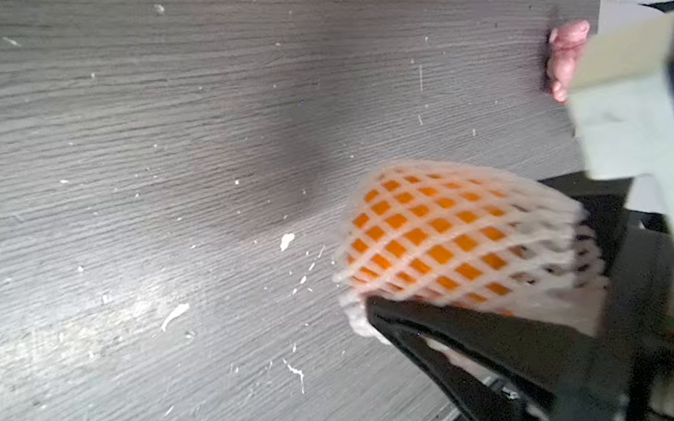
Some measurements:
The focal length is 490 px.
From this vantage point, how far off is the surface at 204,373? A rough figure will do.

It's about 0.23 meters away.

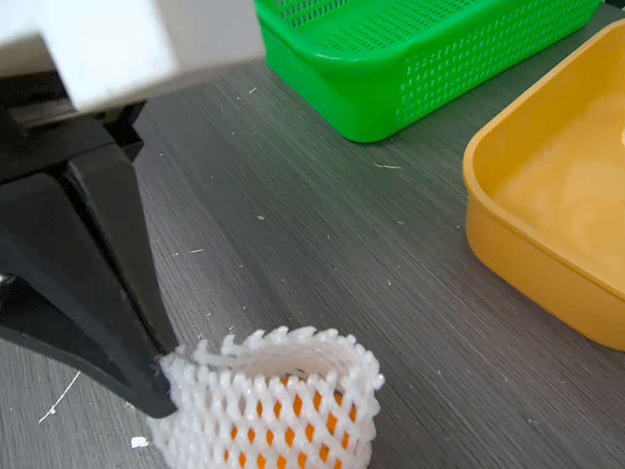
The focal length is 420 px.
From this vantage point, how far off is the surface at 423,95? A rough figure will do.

It's about 0.35 meters away.

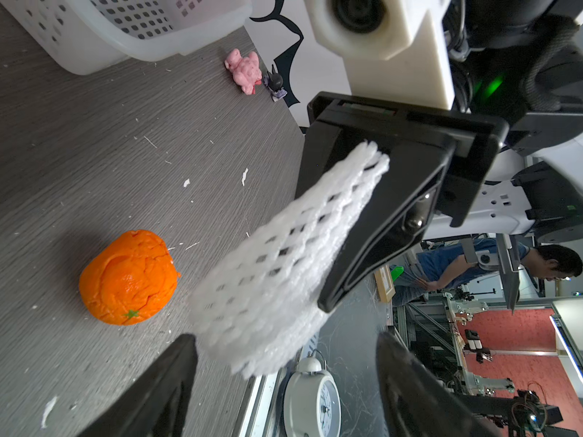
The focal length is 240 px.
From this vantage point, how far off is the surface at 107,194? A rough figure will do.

It's about 0.22 meters away.

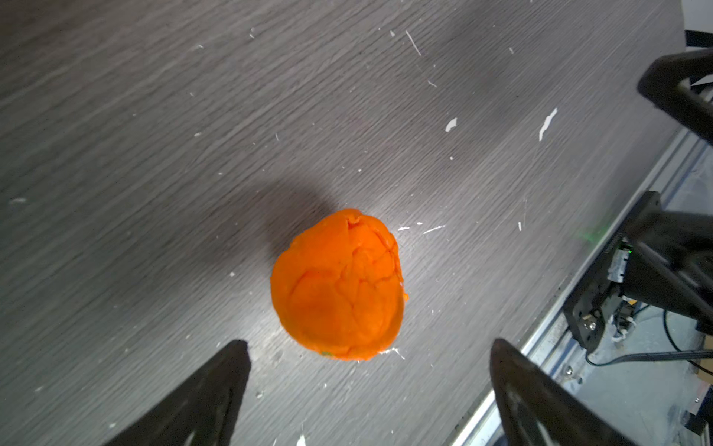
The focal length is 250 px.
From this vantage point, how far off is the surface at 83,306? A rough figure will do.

It's about 0.11 meters away.

